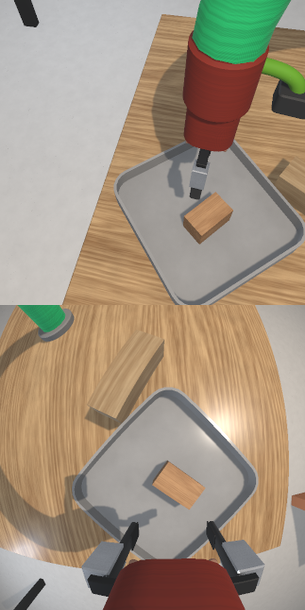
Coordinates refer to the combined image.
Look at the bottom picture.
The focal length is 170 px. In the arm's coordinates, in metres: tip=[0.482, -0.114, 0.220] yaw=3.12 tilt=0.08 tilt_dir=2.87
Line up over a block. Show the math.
Block: pixel (178, 485)
Where the gripper would land: (166, 495)
Error right in the image ≈ 0.013 m
Error up in the image ≈ 0.025 m
Image right, in the arm's axes = (cos(yaw), sin(yaw)) = (cos(3.12), sin(3.12)) = (-1.000, 0.022)
Image up, in the arm's axes = (-sin(yaw), cos(yaw)) = (-0.022, -1.000)
Move = error right × image right + error up × image up = 0.013 × (-1.000, 0.022) + 0.025 × (-0.022, -1.000) = (-0.014, -0.025) m
Target = tip + move = (0.482, -0.114) + (-0.014, -0.025) = (0.468, -0.139) m
Distance to move = √((-0.014)² + (-0.025)²) = 0.029 m
Lined up already (within 0.02 m)? 0.029 ≥ 0.02, so no
